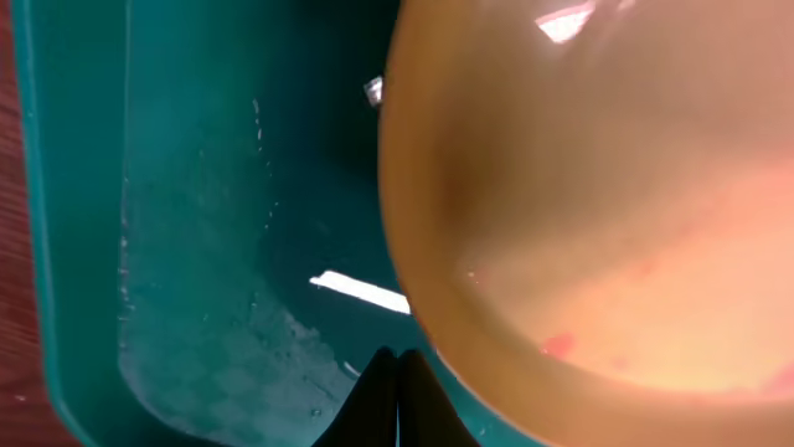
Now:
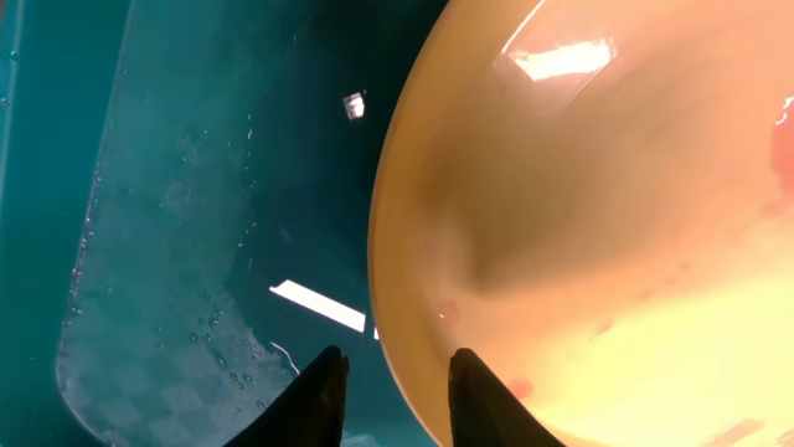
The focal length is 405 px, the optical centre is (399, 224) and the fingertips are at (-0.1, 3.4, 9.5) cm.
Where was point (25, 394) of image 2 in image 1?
[95, 386]
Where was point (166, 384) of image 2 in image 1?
[218, 369]
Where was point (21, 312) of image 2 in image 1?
[84, 312]
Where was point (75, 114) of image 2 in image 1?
[98, 124]
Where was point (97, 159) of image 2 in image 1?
[123, 163]
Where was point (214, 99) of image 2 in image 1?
[218, 91]
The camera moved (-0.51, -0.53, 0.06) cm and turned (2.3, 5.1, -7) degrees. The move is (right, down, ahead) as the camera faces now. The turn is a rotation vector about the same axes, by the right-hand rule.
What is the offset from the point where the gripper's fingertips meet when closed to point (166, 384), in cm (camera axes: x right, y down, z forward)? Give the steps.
In image 1: (218, 369)
Lens distortion: small
With the camera's turn undone = (218, 369) rotated by (-2.3, -5.1, 7) degrees = (151, 368)
Disparity in y = 368 - 384 = -16 px
Pixels from centre = 368 - 224 = 144 px
Depth = (focal length × move down - pixels from centre × move ahead) / disparity = (405 × (-0.53) - 144 × 0.06) / (-16) = (-214.65 - 8.64) / (-16) = -223.29 / (-16) = 14.0 cm
Right of the camera ≈ -8.2 cm
Down from the camera ≈ 5.6 cm
From the fingertips = (right, down, depth) - fingertips = (-8.2, 5.6, 14.0) - (-0.1, 3.4, 9.5) = (-8.1, 2.2, 4.5) cm
Between the fingers? no
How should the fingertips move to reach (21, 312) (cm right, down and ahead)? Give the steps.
In image 1: (84, 312)
Lens distortion: small
With the camera's turn undone = (84, 312) rotated by (-2.3, -5.1, 7) degrees = (8, 292)
Disparity in y = 292 - 312 = -20 px
Pixels from centre = 292 - 224 = 68 px
Depth = (focal length × move down - pixels from centre × move ahead) / disparity = (405 × (-0.53) - 68 × 0.06) / (-20) = (-214.65 - 4.08) / (-20) = -218.73 / (-20) = 10.9 cm
Right of the camera = (x - centre x) × depth / focal length = (21 - 399) × 10.9 / 405 = -10.2 cm
Down from the camera = (y - centre y) × depth / focal length = (312 - 224) × 10.9 / 405 = 2.4 cm
From the fingertips = (right, down, depth) - fingertips = (-10.2, 2.4, 10.9) - (-0.1, 3.4, 9.5) = (-10.1, -1.0, 1.4) cm
Between the fingers? no
